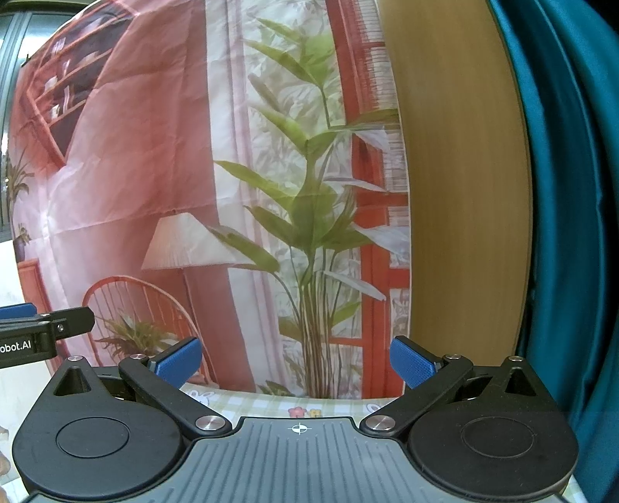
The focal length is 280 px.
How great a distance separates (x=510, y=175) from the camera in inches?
19.34

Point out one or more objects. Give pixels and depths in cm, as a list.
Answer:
- checked cloth [271, 404]: 66.5 cm

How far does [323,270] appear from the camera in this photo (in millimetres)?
612

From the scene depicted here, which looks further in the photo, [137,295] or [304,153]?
[137,295]

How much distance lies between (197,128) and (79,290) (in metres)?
0.585

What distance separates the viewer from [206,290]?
65.7 centimetres

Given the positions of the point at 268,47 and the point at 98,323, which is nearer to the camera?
the point at 268,47

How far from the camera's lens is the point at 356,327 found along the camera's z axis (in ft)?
2.103

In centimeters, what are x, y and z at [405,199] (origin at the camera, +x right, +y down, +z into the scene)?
(22.5, -14.2, 55.1)

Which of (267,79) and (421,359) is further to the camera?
(267,79)

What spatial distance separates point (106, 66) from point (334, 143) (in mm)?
656

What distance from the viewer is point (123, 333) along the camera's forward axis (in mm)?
733

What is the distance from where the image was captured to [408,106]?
0.512 m

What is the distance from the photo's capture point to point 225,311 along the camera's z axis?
672mm

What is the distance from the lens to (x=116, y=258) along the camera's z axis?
0.650 m

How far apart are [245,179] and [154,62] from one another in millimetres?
404

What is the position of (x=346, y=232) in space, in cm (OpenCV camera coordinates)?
(10.6, -7.5, 58.4)

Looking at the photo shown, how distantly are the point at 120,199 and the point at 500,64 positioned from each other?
3.244 feet
